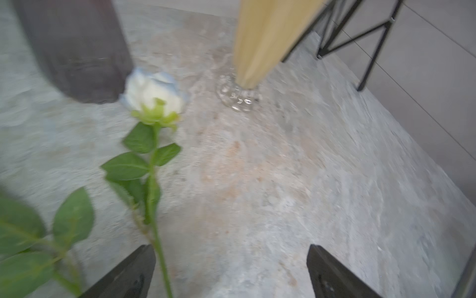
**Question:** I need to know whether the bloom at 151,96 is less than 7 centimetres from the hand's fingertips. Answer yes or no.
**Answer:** No.

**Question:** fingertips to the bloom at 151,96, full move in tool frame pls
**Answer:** Left 9.3 centimetres, then up 5.8 centimetres, then forward 13.9 centimetres.

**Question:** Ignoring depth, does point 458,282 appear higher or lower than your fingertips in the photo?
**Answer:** Lower.

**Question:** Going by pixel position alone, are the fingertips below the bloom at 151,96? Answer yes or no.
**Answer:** Yes.

